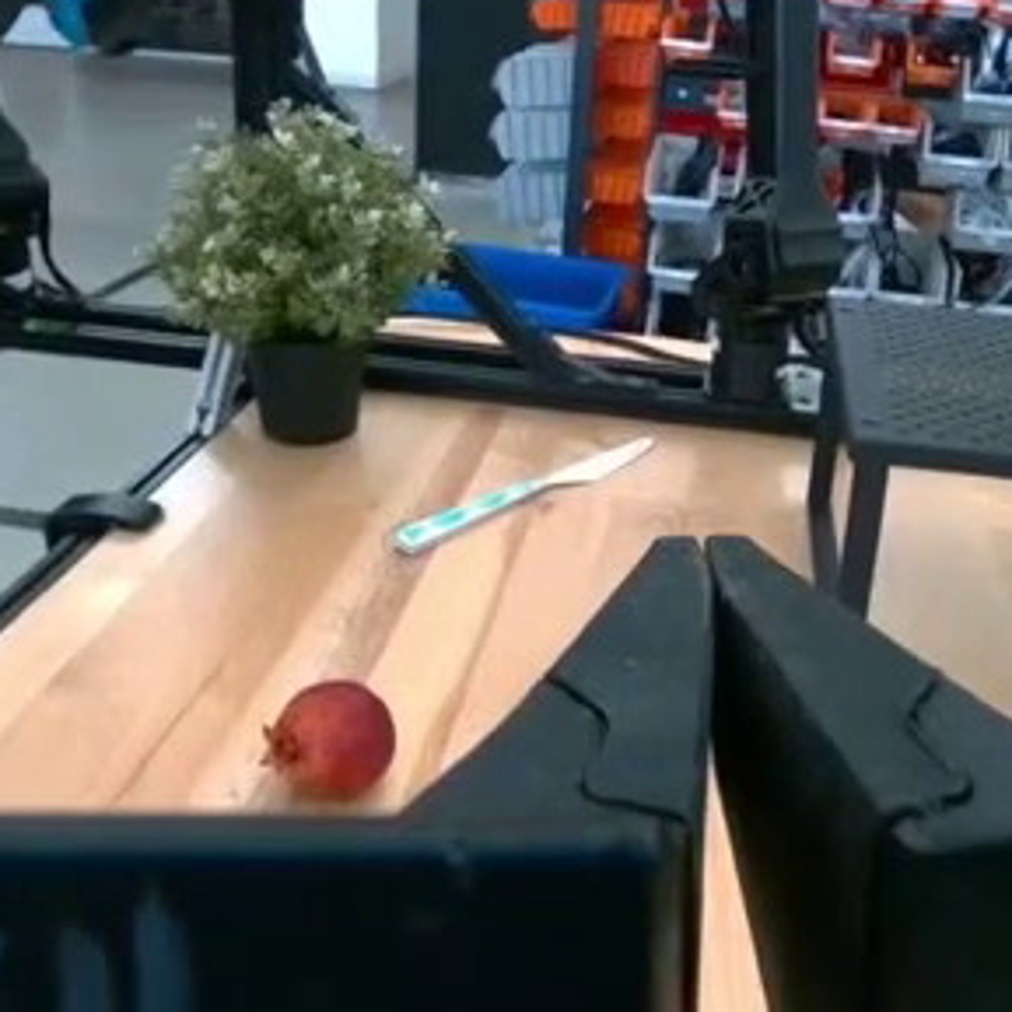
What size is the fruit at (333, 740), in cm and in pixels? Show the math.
Actual size ≈ 4.6 cm
Edges: (293, 787), (374, 695)
Apparent size = √((374 − 293)² + (787 − 695)²) = 123 px
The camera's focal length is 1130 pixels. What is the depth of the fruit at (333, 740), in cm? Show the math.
Distance from the camera = focal length × actual size / apparent size = 1130 × 4.6 / 123 = 42.3 cm
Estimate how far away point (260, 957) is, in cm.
3.5
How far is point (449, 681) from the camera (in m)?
0.54
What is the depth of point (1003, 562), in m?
0.68
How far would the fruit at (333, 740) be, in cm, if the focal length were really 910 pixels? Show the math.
Distance from the camera = focal length × actual size / apparent size = 910 × 4.6 / 123 = 34.0 cm
